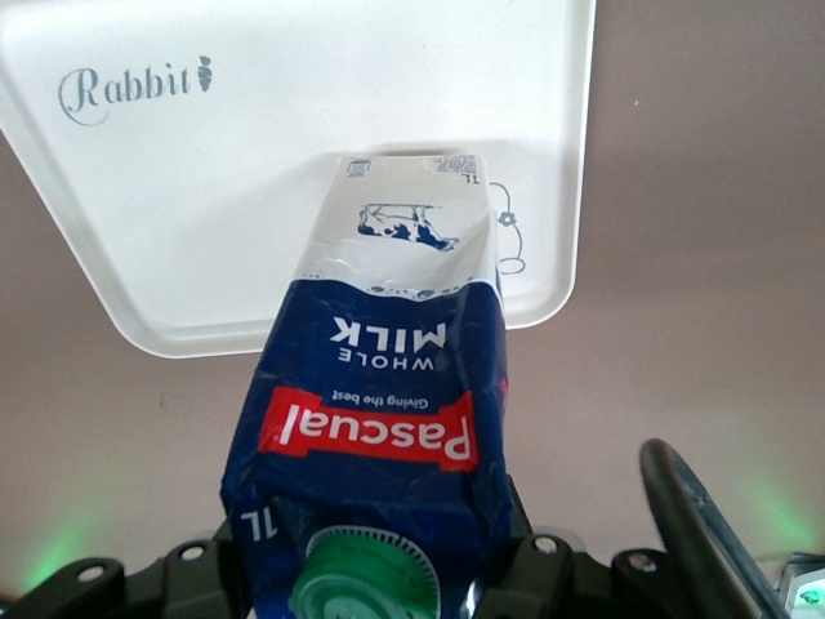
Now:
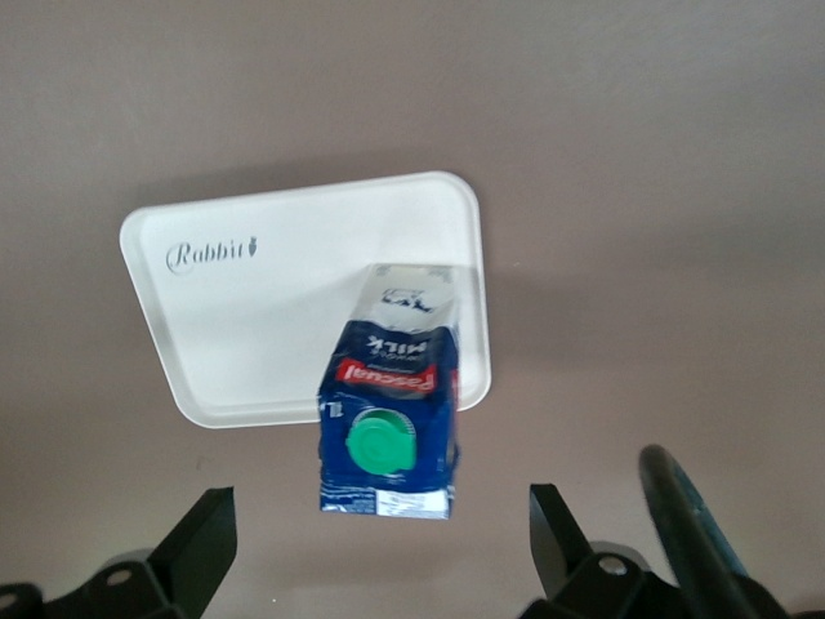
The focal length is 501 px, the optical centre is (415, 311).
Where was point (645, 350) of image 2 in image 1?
[793, 244]
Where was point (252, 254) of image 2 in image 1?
[205, 88]
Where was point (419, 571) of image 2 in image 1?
hidden
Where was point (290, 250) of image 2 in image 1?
[268, 82]
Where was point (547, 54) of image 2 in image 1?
out of view
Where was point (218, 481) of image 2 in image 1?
[191, 424]
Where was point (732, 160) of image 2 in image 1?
out of view
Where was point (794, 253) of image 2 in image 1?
out of view
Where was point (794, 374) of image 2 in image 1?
out of view
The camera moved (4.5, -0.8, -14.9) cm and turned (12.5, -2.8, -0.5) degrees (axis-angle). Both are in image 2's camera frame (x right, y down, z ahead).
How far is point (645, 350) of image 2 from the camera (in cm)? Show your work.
Same point in image 1: (793, 244)
Lens distortion: small
With the camera's turn undone = (793, 244) rotated by (-12.5, 2.8, 0.5) degrees = (831, 357)
Disparity in x = 831 - 645 = 186 px
Pixels from centre = 831 - 415 = 416 px
Depth = (focal length · move right - pixels from centre · move ahead) / disparity = (501 · 4.5 - 416 · (-14.9)) / 186 = (2254.5 - (-6198.4)) / 186 = 8452.9 / 186 = 45.4 cm
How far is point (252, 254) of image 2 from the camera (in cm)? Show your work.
Same point in image 1: (205, 88)
Lens distortion: small
With the camera's turn undone = (205, 88) rotated by (-12.5, 2.8, 0.5) degrees = (248, 210)
Disparity in y = 210 - 254 = -44 px
Pixels from centre = 210 - 311 = -101 px
Depth = (focal length · move down - pixels from centre · move ahead) / disparity = (501 · (-0.8) - (-101) · (-14.9)) / (-44) = (-400.8 - 1504.9) / (-44) = -1905.7 / (-44) = 43.3 cm
